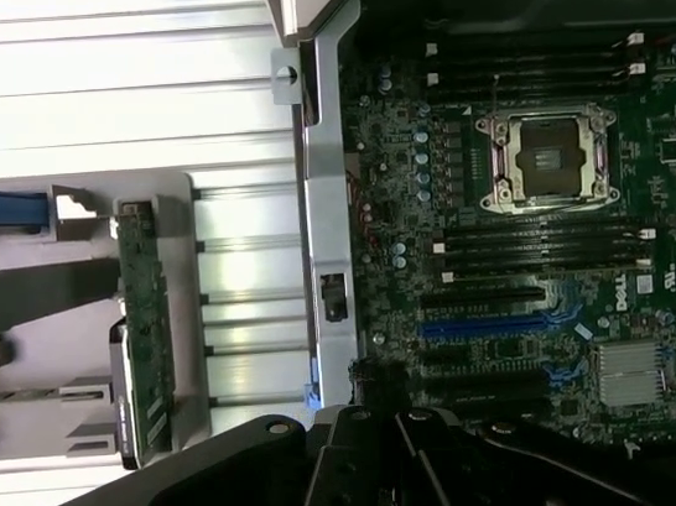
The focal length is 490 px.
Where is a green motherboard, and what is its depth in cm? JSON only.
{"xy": [560, 300], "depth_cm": 35.3}
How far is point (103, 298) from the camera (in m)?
0.35
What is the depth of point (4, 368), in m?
0.36
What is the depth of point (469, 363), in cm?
35.4
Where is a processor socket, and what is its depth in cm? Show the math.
Location: (549, 158)
Opposite edges: (492, 163), (606, 155)
Size in pixels = sqrt((606 - 492)^2 + (163 - 155)^2) = 114 px
Real size ≈ 8.4 cm
Distance = focal length * real size / size in pixels = 490 * 8.4 / 114 = 36.1 cm
